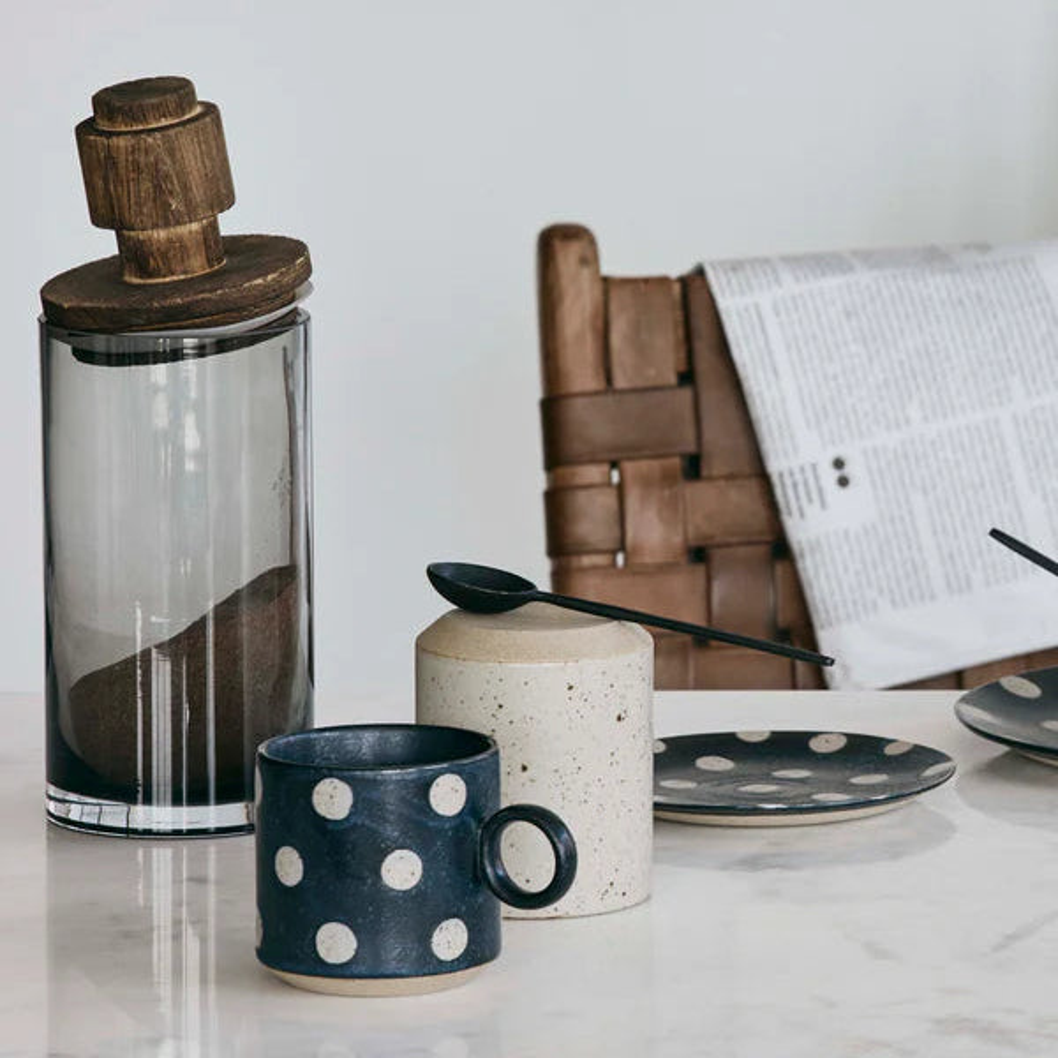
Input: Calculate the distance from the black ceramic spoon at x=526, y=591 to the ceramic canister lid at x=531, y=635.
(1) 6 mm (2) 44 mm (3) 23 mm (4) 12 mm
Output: 2
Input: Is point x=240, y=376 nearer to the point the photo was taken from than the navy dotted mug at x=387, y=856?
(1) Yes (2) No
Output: 2
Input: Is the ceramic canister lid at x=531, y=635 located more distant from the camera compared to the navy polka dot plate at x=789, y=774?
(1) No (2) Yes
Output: 1
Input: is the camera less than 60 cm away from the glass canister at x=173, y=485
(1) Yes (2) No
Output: 2
